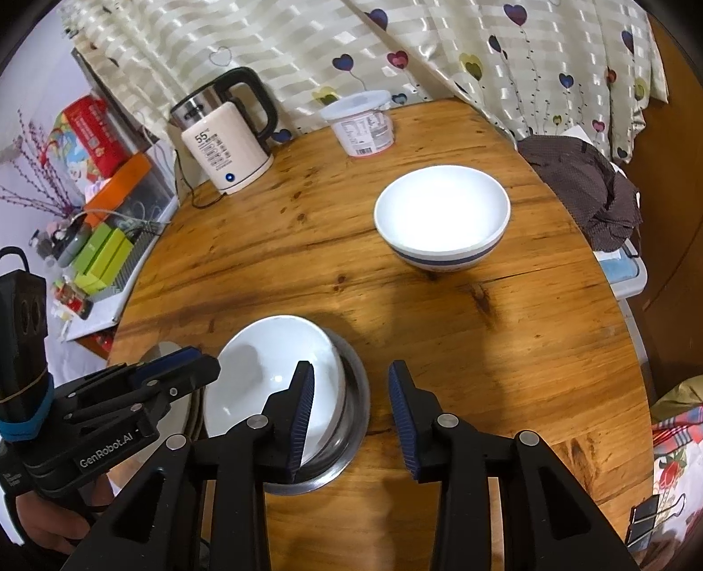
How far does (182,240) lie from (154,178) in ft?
1.391

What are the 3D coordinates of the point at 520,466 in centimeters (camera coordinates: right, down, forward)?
(4.4, 4.6, 5.0)

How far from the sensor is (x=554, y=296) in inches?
7.33

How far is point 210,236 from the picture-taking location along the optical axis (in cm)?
44.7

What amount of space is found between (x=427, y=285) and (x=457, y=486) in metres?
0.201

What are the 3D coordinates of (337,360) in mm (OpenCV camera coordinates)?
(-8, 44, 159)

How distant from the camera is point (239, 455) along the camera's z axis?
59mm

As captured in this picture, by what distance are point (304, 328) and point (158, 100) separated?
0.733m

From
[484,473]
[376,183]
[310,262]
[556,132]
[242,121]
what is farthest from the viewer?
[556,132]

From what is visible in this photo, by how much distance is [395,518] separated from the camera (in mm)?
135

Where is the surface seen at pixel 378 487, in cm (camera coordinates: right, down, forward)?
(2.0, 14.0, 15.3)

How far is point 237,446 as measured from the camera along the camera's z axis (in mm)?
63

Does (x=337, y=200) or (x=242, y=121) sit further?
(x=242, y=121)

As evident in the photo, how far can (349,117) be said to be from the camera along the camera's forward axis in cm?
34.9

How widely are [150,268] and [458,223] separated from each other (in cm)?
60.1

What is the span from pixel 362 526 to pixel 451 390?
0.120 m

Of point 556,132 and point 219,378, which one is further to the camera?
point 556,132

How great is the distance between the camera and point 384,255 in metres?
0.275

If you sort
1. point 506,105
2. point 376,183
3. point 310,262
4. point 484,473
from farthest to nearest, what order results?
point 506,105
point 376,183
point 310,262
point 484,473

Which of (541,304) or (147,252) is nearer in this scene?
(541,304)

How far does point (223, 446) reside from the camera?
6.2 centimetres

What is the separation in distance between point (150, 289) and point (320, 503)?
1.621 ft

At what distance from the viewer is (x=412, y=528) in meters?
0.127
